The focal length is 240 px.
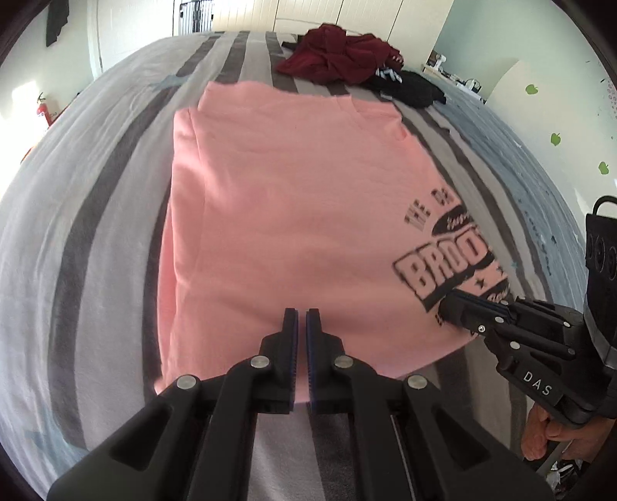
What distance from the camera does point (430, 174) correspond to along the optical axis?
0.244 m

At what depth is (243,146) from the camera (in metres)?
0.201

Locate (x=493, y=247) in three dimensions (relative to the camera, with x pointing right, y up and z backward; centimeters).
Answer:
(24.4, 0.4, -22.9)

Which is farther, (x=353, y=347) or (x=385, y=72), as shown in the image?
(x=385, y=72)

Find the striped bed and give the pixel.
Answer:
(96, 231)

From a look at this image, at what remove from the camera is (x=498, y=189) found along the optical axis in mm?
316

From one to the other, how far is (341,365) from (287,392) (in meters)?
0.020

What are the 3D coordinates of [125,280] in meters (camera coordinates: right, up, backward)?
(-0.127, -0.021, -0.134)

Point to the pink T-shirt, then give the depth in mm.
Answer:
[293,216], 175 mm

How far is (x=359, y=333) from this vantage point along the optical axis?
0.465 feet

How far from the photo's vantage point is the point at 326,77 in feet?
1.171

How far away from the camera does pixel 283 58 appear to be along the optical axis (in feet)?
1.435

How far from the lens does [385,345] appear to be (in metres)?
0.142

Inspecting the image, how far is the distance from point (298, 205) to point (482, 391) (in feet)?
0.768

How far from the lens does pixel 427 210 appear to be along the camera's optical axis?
0.706 ft

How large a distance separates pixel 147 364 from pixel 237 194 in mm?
133

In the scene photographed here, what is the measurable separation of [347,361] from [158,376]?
0.381 feet

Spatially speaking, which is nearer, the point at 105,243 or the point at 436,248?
the point at 105,243

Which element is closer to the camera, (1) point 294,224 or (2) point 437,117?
(1) point 294,224
